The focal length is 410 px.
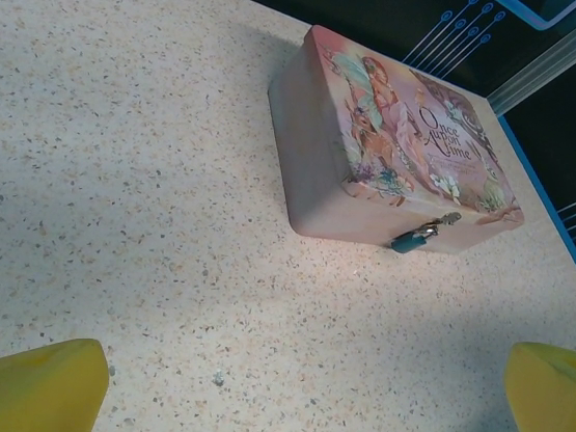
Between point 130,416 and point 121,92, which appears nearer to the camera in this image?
point 130,416

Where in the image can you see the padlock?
(414,240)

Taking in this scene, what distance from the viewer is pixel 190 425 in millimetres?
236

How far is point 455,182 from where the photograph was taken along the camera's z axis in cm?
36.8

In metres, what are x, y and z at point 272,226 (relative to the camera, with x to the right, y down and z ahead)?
(-0.013, 0.009, 0.340)

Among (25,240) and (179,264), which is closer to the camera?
(25,240)

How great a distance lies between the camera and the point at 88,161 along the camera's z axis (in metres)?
0.28

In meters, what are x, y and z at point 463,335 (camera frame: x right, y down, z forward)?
(0.179, 0.122, 0.407)

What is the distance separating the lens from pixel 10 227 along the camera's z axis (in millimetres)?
235

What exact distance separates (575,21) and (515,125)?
0.673 ft

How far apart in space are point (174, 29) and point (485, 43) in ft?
1.84

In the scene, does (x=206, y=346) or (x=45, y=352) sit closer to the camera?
(x=45, y=352)

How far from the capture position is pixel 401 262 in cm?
40.9

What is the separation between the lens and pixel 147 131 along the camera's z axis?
0.32 meters

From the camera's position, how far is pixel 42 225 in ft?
0.80

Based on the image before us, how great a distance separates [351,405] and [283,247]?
0.13 m

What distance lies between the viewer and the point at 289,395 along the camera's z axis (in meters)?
0.28

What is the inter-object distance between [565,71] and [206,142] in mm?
729
